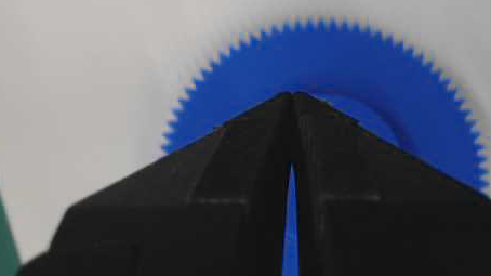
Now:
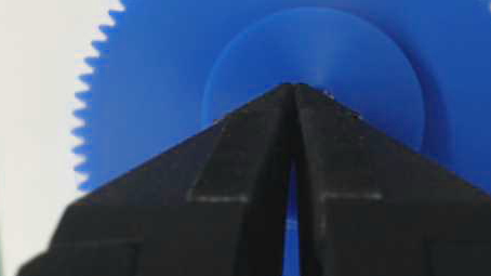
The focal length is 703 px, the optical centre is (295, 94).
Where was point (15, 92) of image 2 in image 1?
out of view
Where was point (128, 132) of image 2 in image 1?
out of view
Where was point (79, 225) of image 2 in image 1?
on the gripper
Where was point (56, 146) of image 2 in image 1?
out of view
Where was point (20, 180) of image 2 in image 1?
out of view
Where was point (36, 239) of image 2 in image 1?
out of view
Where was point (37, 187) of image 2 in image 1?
out of view
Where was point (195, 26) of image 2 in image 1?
out of view
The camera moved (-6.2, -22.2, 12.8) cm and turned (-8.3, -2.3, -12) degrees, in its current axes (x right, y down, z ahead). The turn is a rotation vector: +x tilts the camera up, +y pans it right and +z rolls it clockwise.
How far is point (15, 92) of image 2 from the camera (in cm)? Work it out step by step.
In image 1: out of view, so can't triangulate
Depth ≈ 19.0 cm
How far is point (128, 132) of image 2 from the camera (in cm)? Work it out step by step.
In image 1: out of view, so can't triangulate
Depth ≈ 17.3 cm
